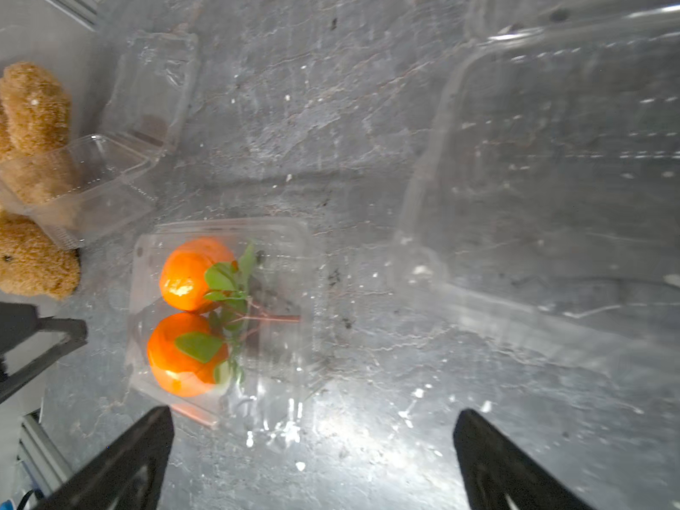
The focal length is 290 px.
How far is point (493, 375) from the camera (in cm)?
16.3
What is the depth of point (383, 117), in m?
0.208
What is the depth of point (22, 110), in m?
0.363
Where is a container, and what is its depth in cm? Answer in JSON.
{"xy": [253, 403], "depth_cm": 25.1}
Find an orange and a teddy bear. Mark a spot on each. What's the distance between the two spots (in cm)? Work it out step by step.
Orange: pixel (185, 377), depth ≈ 20.2 cm
Teddy bear: pixel (16, 122), depth ≈ 37.4 cm
Difference in the image plane ≈ 38.5 cm
Depth difference = 37.4 - 20.2 = 17.2 cm
Total distance = √(difference in the image plane² + depth difference²) = √(38.5² + 17.2²) = 42.2 cm
